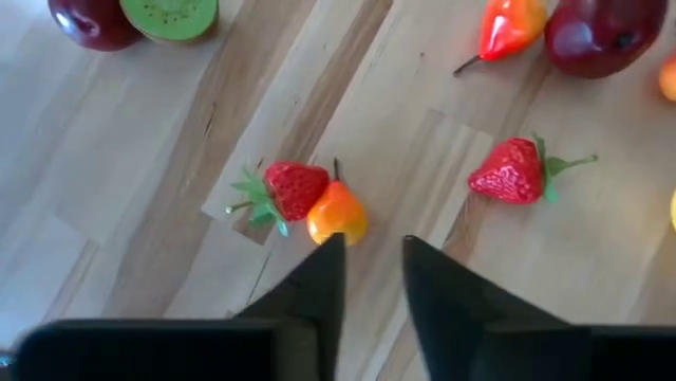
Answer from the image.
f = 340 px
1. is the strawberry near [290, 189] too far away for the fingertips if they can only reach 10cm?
No.
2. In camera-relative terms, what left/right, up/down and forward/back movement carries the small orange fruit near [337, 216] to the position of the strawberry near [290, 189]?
2.3cm left, 1.3cm up, 0.5cm forward.
